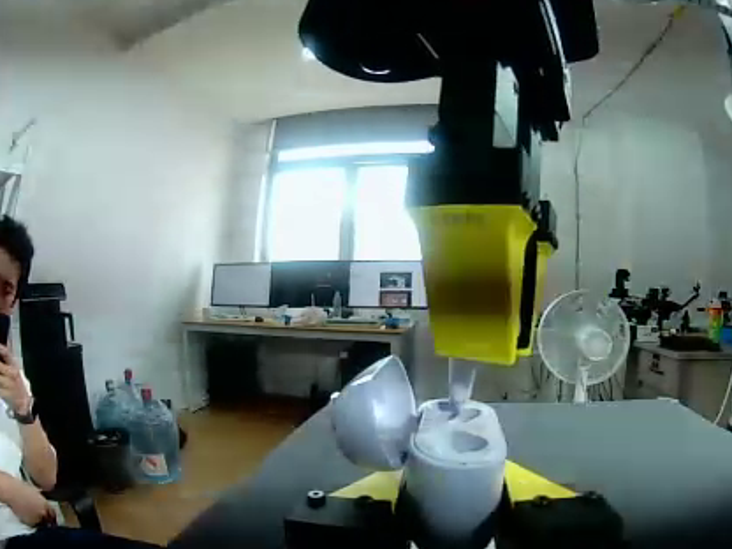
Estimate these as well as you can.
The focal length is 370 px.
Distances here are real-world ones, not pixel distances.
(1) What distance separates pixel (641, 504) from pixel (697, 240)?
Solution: Roughly 3054 mm in a straight line.
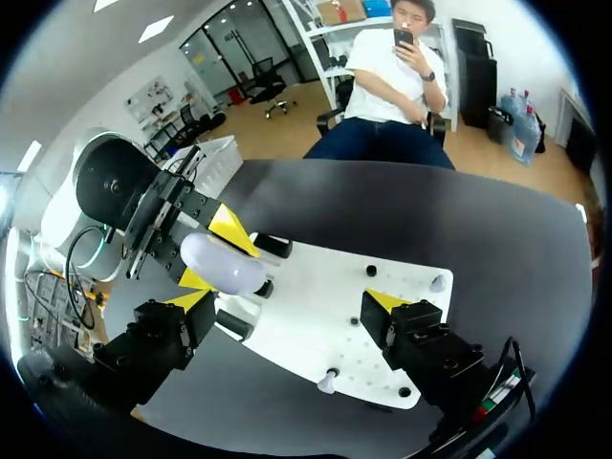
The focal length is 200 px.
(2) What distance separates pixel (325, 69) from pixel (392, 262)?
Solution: Roughly 1925 mm in a straight line.
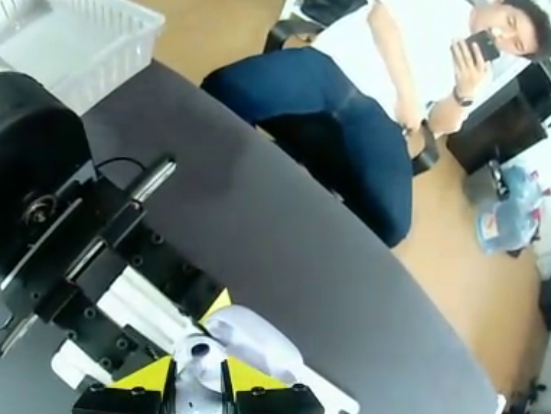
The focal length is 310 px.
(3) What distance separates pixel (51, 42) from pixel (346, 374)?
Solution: Roughly 615 mm in a straight line.
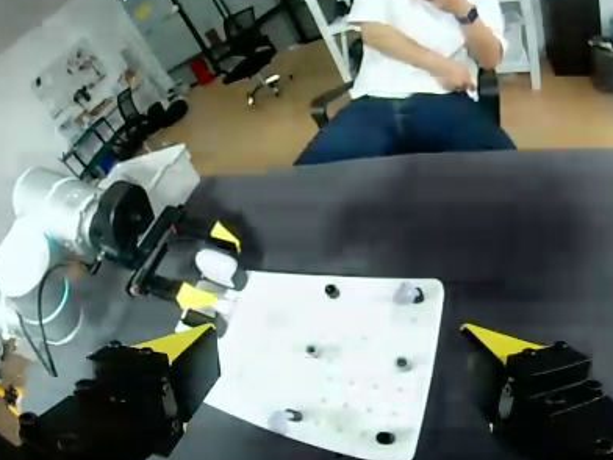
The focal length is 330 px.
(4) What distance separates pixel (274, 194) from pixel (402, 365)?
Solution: Roughly 311 mm in a straight line.
